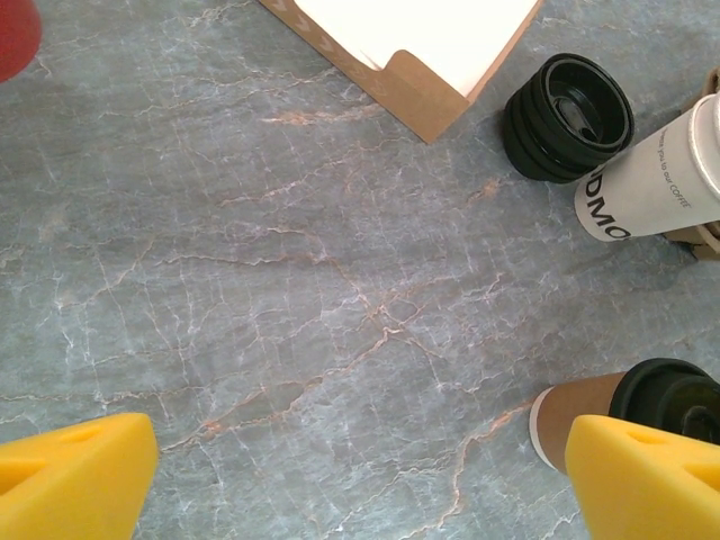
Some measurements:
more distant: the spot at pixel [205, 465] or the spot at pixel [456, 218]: spot at pixel [456, 218]
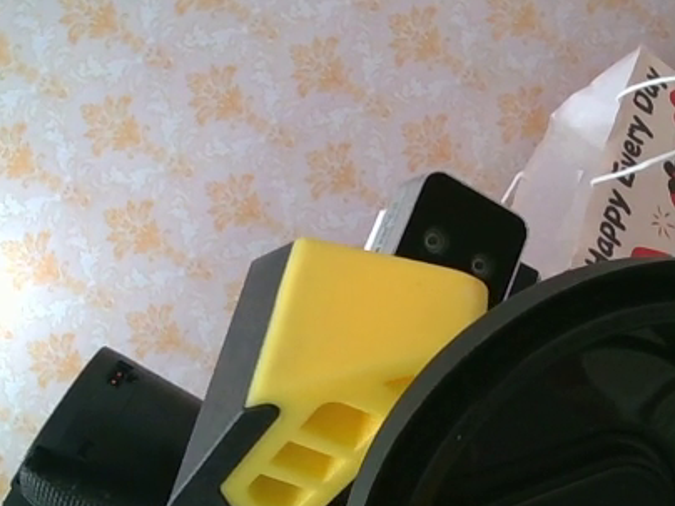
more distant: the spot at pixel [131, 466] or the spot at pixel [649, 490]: spot at pixel [131, 466]
